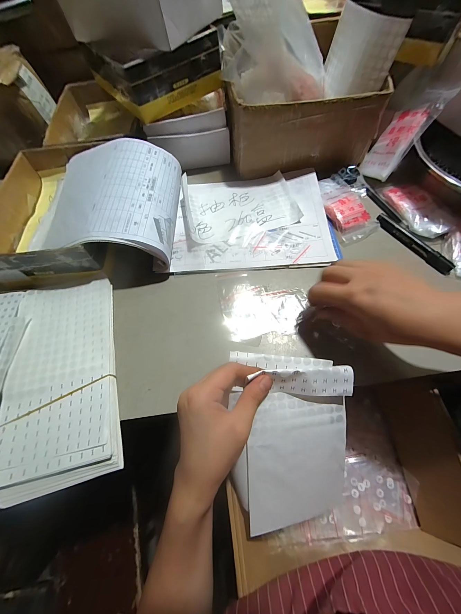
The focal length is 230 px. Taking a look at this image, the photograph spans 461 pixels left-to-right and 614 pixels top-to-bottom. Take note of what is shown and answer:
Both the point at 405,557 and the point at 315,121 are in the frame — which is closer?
the point at 405,557

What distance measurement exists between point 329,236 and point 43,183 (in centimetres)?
54.9

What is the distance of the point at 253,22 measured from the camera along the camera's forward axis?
1.207 ft

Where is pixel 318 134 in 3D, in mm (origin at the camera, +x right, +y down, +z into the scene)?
(152, -300, 404)

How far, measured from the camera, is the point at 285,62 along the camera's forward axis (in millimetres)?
366

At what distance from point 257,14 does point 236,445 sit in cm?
58.7

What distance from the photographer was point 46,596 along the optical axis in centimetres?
43.4

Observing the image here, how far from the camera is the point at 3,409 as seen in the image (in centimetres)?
27.6

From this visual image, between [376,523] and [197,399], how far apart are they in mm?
344

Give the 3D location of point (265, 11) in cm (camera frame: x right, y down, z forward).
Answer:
(5.0, -42.7, 33.6)

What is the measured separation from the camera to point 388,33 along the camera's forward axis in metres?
0.339

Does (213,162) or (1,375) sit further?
(213,162)

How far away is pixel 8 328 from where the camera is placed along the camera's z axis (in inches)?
12.65

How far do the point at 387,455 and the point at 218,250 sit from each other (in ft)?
1.392

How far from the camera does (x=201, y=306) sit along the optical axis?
0.339 metres

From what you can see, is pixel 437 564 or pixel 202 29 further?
pixel 202 29

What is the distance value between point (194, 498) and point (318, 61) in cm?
62.5

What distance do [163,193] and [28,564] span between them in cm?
108.6

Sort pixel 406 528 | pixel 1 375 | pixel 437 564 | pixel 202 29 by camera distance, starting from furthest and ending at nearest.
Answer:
pixel 202 29 → pixel 406 528 → pixel 1 375 → pixel 437 564

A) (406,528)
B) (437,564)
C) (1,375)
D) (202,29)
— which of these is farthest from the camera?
(202,29)

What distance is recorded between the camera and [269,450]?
0.868 feet

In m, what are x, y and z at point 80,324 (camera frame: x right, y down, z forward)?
(-0.209, 0.024, 0.324)

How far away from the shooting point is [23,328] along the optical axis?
0.322 metres
